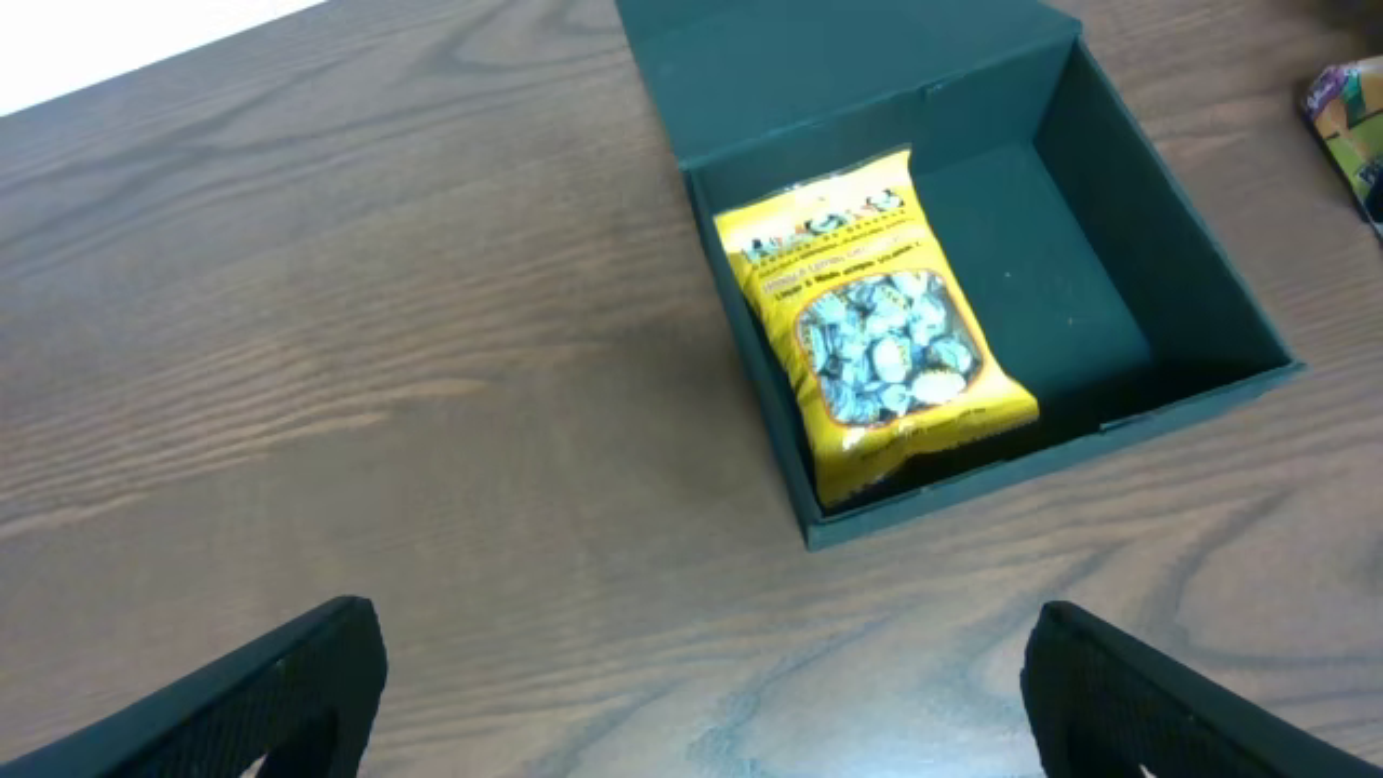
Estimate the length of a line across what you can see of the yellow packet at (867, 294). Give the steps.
Actual span ≈ 15.5 cm
Edges: (824, 178), (928, 453)
Span in the image = √((928 - 824)² + (453 - 178)²) = 294 px
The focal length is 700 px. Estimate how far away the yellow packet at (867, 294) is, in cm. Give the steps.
Distance = focal length × actual span / span in the image = 700 × 15.5 / 294 = 36.9 cm
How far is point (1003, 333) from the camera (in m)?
0.368
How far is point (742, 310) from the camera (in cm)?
33.0
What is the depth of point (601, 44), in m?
0.473
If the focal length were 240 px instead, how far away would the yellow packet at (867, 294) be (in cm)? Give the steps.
Distance = focal length × actual span / span in the image = 240 × 15.5 / 294 = 12.7 cm
